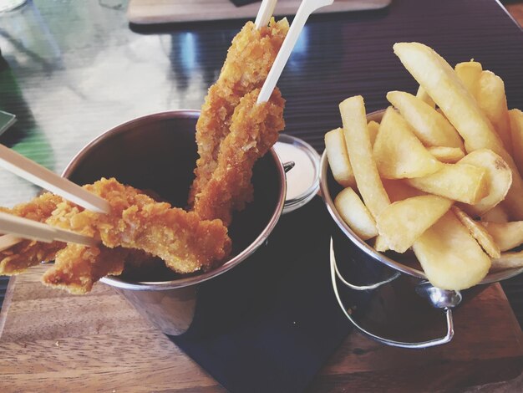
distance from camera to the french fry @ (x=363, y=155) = 25.5cm
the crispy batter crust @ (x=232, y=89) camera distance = 26.2cm
